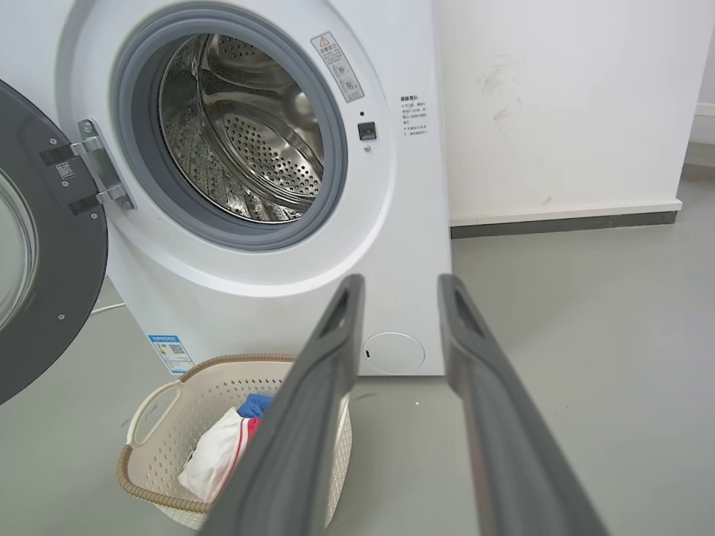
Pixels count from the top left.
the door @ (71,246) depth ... 55.2 centimeters.
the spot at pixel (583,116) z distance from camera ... 89.9 centimeters.
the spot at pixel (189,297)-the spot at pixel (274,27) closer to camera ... The spot at pixel (274,27).
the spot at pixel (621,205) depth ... 99.6 centimeters.
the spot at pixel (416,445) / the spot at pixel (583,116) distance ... 89.8 centimeters.
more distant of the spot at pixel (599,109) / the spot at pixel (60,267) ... The spot at pixel (599,109).
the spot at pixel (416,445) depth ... 60.7 centimeters.
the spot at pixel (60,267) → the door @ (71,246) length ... 3.3 centimeters.
